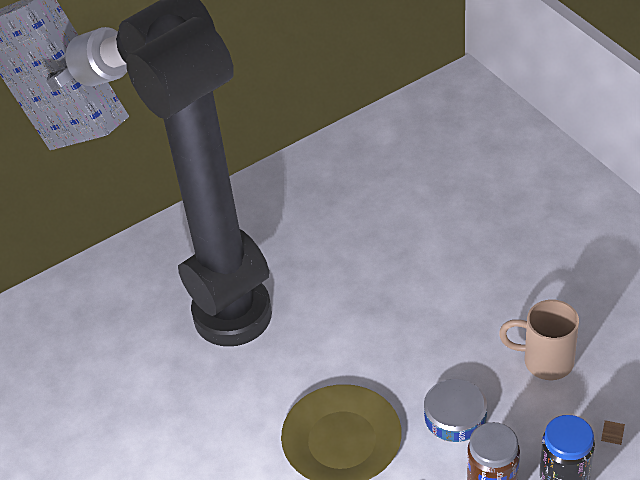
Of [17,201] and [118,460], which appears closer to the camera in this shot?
[118,460]

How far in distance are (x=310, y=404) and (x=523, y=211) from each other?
1.587 feet

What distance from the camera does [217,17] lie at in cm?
339.0

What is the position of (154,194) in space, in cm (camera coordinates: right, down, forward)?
(-37.9, -10.4, 297.4)

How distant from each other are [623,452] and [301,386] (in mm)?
448

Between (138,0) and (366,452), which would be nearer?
(366,452)

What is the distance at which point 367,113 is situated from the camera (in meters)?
2.20

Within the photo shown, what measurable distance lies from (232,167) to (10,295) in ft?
3.58

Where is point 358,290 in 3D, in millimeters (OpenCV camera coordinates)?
(58, 75, 1939)

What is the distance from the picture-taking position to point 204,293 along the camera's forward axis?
5.942 feet

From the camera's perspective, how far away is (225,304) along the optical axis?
1.82m

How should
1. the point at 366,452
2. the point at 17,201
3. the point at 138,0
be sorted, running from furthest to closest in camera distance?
the point at 138,0
the point at 17,201
the point at 366,452

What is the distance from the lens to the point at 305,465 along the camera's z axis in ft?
5.67

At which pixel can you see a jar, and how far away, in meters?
(493, 453), 1.608 meters

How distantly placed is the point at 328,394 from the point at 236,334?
166 millimetres

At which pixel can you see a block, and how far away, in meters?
[613,432], 1.723 meters

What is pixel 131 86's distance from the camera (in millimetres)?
3233

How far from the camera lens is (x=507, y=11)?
210.7 centimetres

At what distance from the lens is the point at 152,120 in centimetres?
314.3
